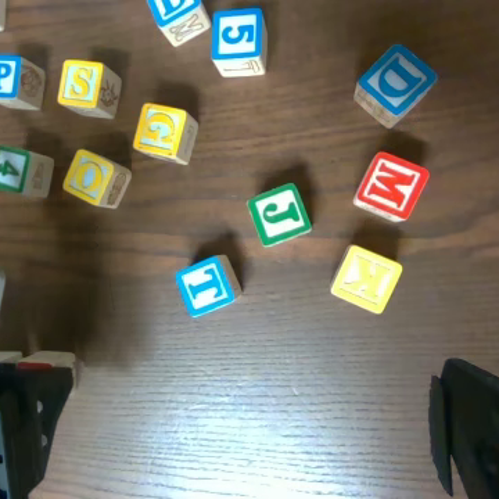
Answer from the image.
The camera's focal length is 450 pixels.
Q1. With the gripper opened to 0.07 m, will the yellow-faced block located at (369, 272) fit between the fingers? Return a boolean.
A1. True

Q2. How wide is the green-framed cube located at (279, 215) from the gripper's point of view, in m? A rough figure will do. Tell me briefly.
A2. My estimate is 0.03 m.

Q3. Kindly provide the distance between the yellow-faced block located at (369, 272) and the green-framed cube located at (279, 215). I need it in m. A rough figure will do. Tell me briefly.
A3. 0.06 m

